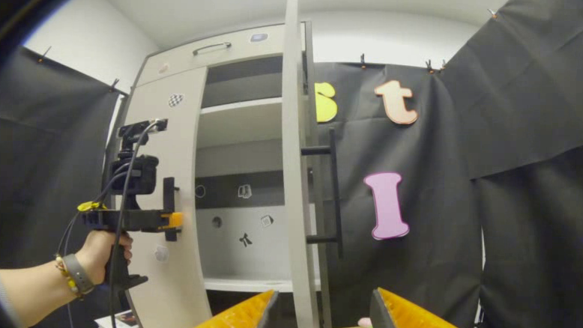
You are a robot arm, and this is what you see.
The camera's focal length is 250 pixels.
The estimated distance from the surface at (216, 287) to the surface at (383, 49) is 149 cm.
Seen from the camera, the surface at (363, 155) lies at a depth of 99 cm.
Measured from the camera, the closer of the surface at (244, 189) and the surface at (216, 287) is the surface at (216, 287).
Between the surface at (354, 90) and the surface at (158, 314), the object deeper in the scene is the surface at (354, 90).
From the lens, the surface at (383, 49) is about 120 cm away.
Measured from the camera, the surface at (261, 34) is 59 cm away.
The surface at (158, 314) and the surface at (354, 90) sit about 124 cm from each other.
